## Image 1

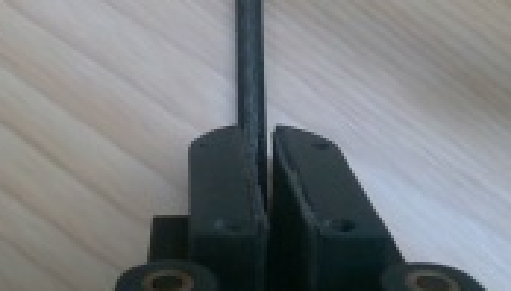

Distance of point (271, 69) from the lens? Approximately 119 millimetres.
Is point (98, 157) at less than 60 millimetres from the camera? No
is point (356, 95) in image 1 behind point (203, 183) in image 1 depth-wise Yes
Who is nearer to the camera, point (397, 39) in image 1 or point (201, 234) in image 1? Going with point (201, 234) in image 1.
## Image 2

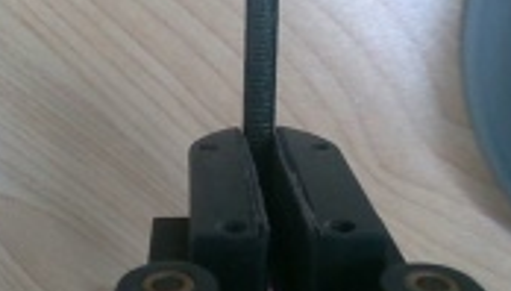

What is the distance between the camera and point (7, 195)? The depth is 209 millimetres.
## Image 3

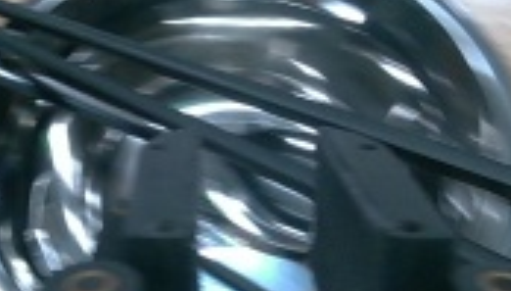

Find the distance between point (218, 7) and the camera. Approximately 193 millimetres.
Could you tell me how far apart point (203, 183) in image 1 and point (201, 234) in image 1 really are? My estimate is 12 millimetres.
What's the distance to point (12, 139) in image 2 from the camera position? Maybe 207 millimetres.
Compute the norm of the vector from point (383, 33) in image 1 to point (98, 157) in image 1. Straight line: 57 millimetres.
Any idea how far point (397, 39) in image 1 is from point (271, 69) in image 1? Just about 24 millimetres.
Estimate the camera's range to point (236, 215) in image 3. Depth: 180 millimetres.
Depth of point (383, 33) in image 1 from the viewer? Maybe 121 millimetres.
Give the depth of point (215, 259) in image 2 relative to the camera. It's about 79 millimetres away.
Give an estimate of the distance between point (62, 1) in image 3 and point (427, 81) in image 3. It comes to 100 millimetres.
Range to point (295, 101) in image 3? Around 146 millimetres.
